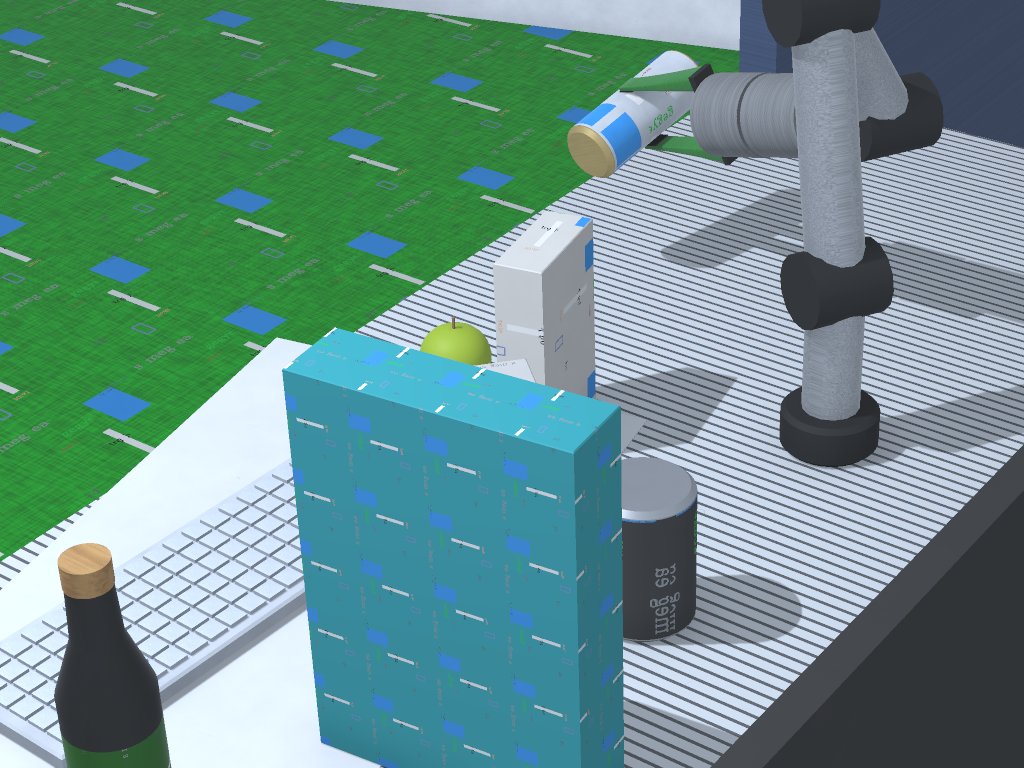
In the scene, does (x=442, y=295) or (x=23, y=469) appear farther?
(x=23, y=469)

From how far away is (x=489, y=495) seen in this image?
124.2 centimetres

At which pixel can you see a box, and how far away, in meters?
[457,560], 1.281 meters

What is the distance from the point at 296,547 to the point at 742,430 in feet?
1.243

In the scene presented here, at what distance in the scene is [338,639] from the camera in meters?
1.371

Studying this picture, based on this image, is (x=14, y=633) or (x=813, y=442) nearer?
(x=14, y=633)

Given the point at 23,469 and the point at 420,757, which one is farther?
the point at 23,469

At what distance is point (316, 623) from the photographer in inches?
54.12

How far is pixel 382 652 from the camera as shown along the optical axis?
135.5 centimetres

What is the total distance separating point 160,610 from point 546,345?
0.352 metres

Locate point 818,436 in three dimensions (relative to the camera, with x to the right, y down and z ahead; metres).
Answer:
(0.235, 0.040, 1.671)

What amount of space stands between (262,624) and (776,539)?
38.3cm

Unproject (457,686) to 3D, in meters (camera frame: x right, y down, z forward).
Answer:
(-0.033, 0.185, 1.334)

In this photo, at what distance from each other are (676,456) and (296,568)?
0.325 metres

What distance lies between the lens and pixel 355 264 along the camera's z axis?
12.354 ft

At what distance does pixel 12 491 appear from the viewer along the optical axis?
320.2cm

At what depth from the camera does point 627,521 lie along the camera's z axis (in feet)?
4.773

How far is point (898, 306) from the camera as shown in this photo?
1.896m
